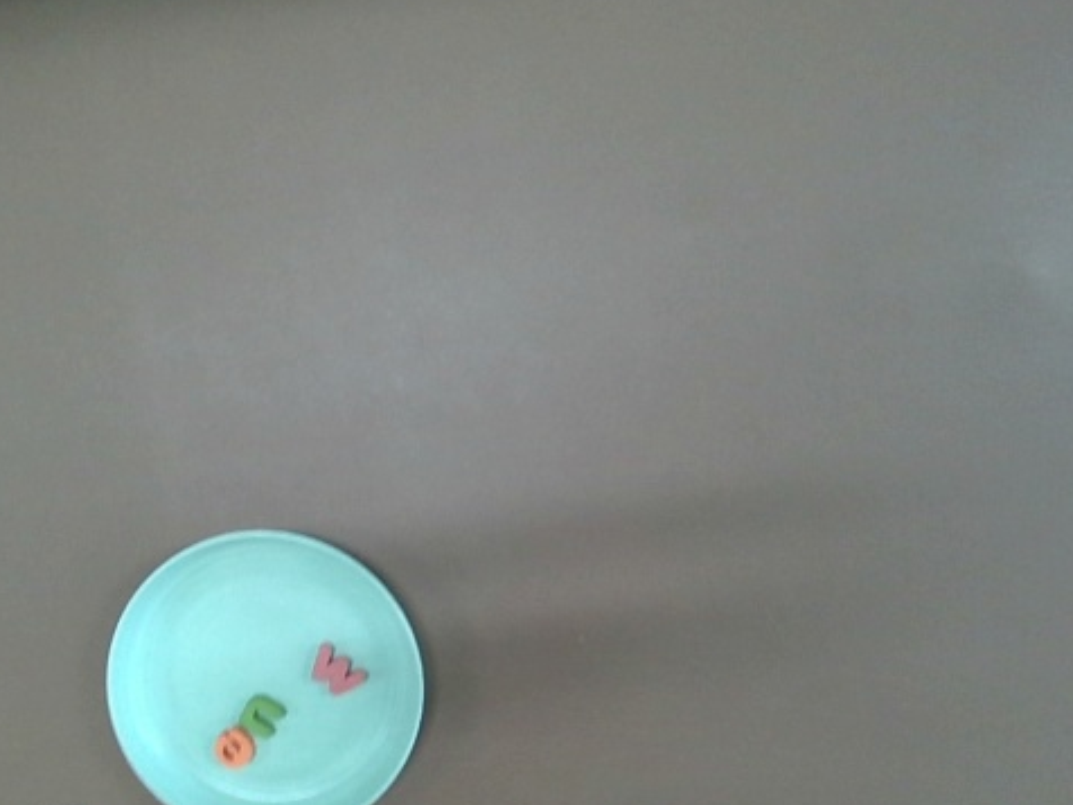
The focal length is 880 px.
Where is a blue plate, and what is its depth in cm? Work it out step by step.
Pixel: (262, 670)
Opposite edges: (109, 685), (422, 685)
Apparent size = 422 - 109 = 313 px
Actual size ~ 19.7 cm
Depth = focal length * actual size / apparent size = 880 * 19.7 / 313 = 55.4 cm
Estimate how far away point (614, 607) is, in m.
0.552
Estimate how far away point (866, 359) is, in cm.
52.8
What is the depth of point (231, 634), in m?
0.561
